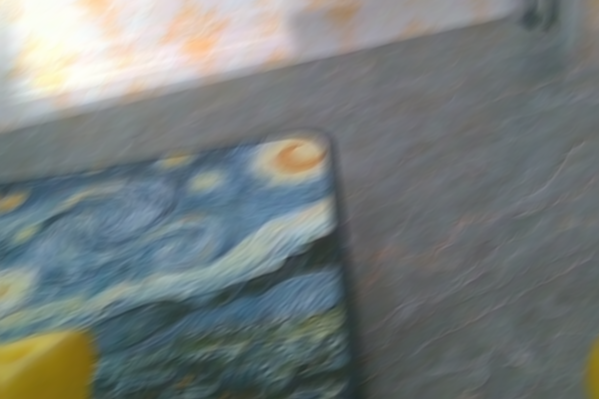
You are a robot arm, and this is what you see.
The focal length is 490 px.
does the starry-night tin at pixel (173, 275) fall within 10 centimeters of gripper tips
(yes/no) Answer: Yes
